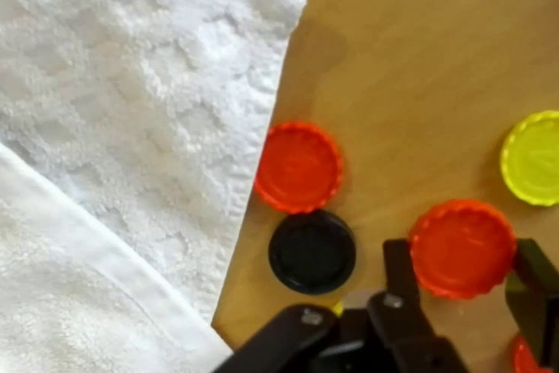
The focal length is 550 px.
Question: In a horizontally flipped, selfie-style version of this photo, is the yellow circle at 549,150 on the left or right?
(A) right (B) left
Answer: (B) left

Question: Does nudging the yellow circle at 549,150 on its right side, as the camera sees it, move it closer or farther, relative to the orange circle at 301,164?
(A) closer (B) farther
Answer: (A) closer

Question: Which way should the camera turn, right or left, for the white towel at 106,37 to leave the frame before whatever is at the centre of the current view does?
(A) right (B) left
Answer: (A) right

